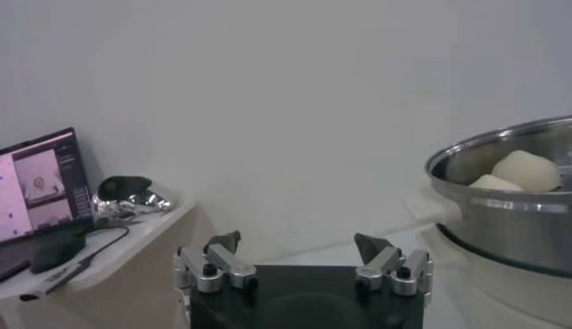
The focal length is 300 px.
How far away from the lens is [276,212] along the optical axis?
2.367ft

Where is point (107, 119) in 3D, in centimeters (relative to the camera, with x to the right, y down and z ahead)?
(-44.6, -11.5, 72.4)

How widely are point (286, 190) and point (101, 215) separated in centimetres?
43.4

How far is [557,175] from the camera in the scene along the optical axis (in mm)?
386

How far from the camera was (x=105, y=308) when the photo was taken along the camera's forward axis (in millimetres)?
839

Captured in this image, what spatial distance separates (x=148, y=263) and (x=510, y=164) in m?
0.829

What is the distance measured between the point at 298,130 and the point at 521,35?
48.9cm

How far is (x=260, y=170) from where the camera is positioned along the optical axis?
70.5cm

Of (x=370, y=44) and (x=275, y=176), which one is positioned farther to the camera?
(x=275, y=176)

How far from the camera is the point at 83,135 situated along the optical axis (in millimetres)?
737

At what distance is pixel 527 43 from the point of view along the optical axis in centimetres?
58.3

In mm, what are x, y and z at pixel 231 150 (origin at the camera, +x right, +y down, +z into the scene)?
(-135, -36, 704)

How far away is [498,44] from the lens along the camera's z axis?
592mm

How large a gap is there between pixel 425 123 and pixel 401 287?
22.49 inches

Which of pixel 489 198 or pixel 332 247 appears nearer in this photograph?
pixel 489 198

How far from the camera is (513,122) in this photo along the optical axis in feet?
2.023

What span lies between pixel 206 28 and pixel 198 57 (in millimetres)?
67

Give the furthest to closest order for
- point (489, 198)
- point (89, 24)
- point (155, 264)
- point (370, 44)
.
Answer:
point (155, 264), point (89, 24), point (370, 44), point (489, 198)

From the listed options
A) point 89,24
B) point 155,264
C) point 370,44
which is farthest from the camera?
point 155,264

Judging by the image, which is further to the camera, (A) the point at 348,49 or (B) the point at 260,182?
(B) the point at 260,182

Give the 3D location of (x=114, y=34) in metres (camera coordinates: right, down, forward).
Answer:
(-0.407, -0.309, 0.687)

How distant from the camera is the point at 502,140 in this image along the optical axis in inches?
16.85

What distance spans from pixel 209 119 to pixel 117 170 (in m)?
0.281
